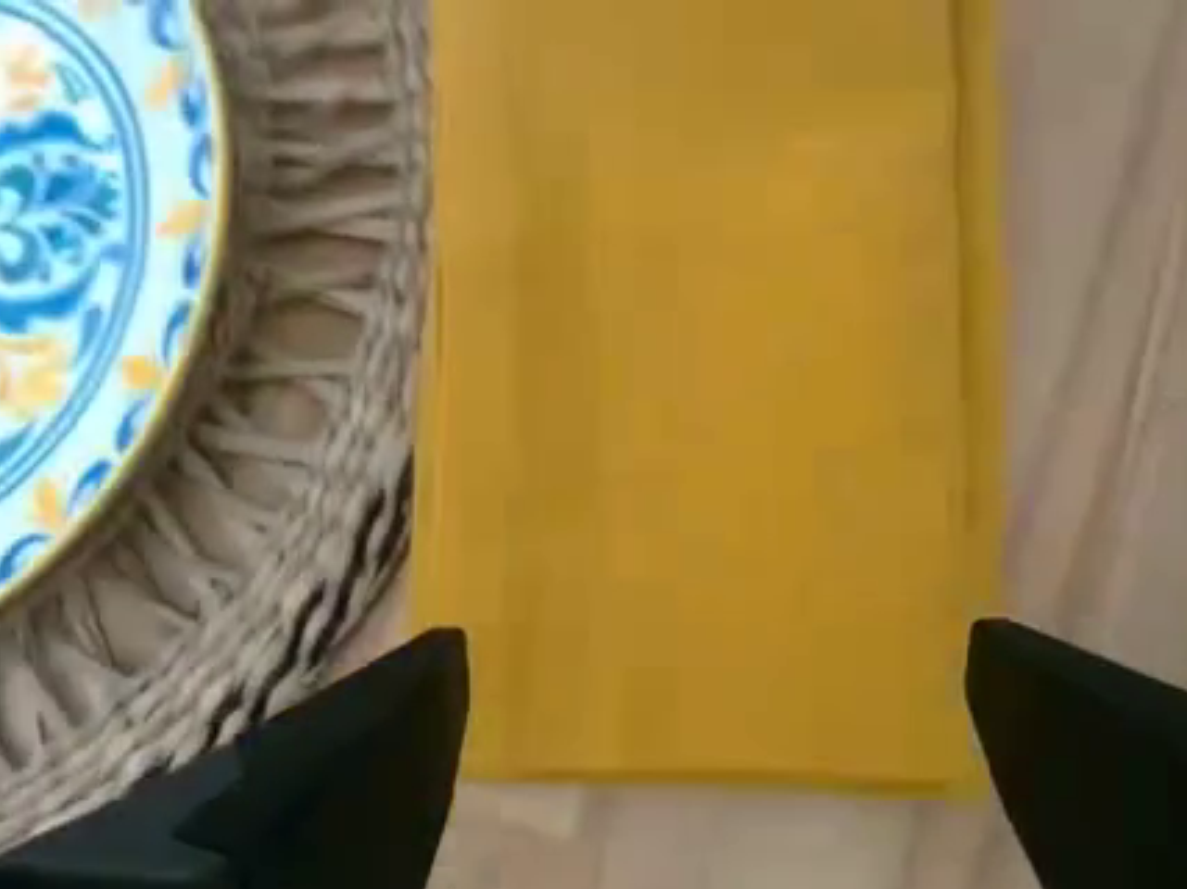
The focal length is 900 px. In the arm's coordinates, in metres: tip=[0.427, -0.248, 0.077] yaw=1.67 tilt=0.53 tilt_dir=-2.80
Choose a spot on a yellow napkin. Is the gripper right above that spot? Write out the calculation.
Yellow napkin: at (704, 557)
Going straight down, the gripper lands at: (745, 660)
Gap right in the image: about -0.008 m
Gap up in the image: about 0.021 m
Image right, in the arm's axes = (cos(yaw), sin(yaw)) = (cos(1.67), sin(1.67)) = (-0.099, 0.995)
Image up, in the arm's axes = (-sin(yaw), cos(yaw)) = (-0.995, -0.099)
Move = gap right * image right + gap up * image up = -0.008 * (-0.099, 0.995) + 0.021 * (-0.995, -0.099) = (-0.020, -0.010) m
New position = tip + move = (0.427, -0.248) + (-0.020, -0.010) = (0.407, -0.258) m
Distance to move = sqrt((-0.020)^2 + (-0.010)^2) = 0.022 m
Lined up (within 0.02 m)? 0.022 >= 0.02, so no
